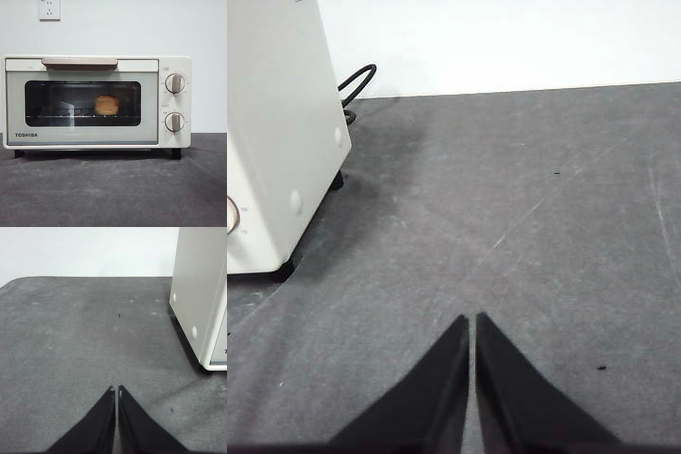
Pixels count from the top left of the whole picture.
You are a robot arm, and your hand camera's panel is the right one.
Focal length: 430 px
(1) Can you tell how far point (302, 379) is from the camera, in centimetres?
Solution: 25.4 cm from the camera.
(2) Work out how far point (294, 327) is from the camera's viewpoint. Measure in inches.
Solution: Somewhere near 11.4 in.
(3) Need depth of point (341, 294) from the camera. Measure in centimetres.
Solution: 31.3 cm.
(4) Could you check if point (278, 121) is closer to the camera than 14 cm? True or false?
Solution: False.
